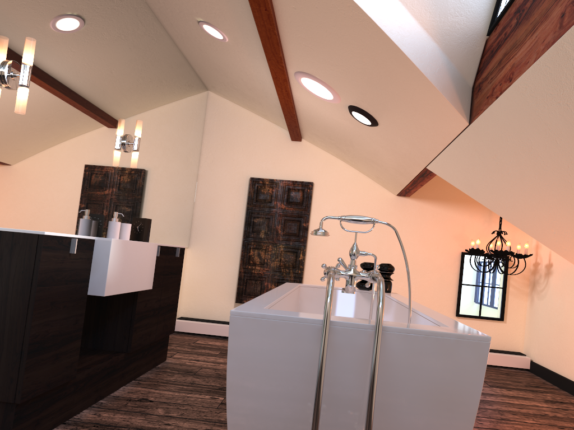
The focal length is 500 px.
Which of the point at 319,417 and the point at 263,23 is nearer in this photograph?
the point at 319,417

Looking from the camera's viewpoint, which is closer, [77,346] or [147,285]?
[77,346]

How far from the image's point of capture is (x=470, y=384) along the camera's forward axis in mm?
1528

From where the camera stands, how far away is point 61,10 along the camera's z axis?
8.16 ft

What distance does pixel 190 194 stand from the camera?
16.3 ft

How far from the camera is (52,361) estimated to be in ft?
6.73

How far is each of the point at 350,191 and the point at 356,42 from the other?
2.71m

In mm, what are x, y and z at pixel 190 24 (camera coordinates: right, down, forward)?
(-680, -1479, 3495)

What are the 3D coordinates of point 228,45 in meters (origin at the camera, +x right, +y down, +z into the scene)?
(-0.41, -1.33, 3.49)

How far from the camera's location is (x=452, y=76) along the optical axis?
234cm

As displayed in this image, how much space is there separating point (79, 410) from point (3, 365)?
640 mm

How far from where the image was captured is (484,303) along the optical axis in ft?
15.9

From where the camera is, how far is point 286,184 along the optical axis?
16.4 ft

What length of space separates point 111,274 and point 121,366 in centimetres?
79

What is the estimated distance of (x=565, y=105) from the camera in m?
1.63

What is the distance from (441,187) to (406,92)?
2603mm

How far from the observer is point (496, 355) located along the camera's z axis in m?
4.58

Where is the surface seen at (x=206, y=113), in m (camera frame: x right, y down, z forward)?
(-0.85, -1.28, 5.22)

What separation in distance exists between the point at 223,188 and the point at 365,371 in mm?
3794

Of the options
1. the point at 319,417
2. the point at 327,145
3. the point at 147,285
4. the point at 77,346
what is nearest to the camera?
the point at 319,417

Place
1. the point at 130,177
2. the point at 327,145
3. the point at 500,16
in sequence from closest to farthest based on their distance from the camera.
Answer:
1. the point at 500,16
2. the point at 130,177
3. the point at 327,145

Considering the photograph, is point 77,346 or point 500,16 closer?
point 500,16

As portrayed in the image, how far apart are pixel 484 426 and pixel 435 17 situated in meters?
2.17
